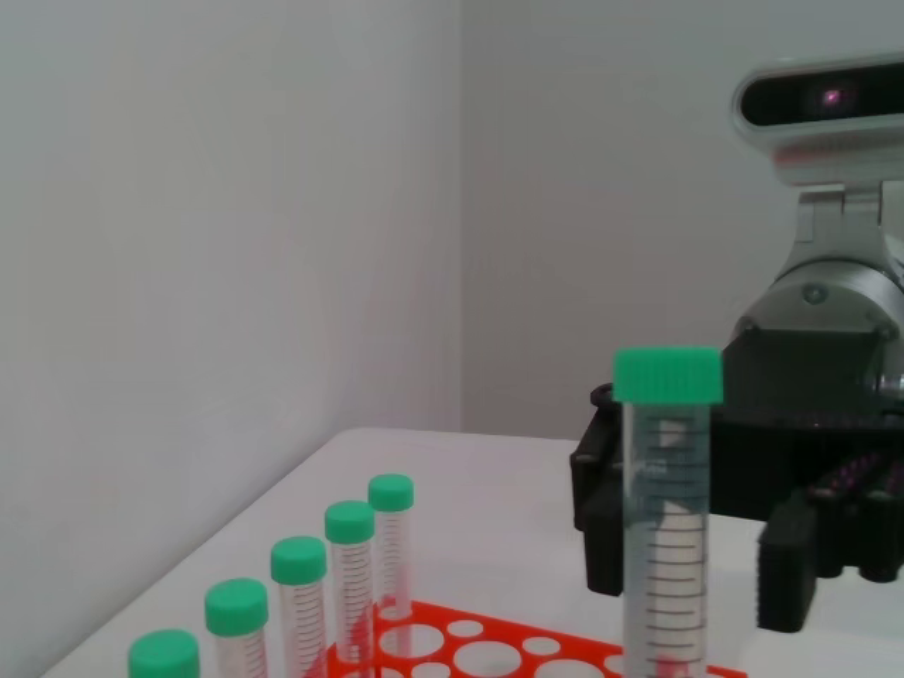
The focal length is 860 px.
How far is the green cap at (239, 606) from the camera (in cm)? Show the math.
Real span ≈ 1.9 cm
Edge pixels: (205, 609), (265, 605)
Span in pixels = √((265 − 205)² + (609 − 605)²) = 60 px
Depth = focal length × real span / span in pixels = 860 × 1.9 / 60 = 27.2 cm
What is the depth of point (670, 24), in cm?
103.3
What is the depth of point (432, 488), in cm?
66.2
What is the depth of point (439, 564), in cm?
54.6
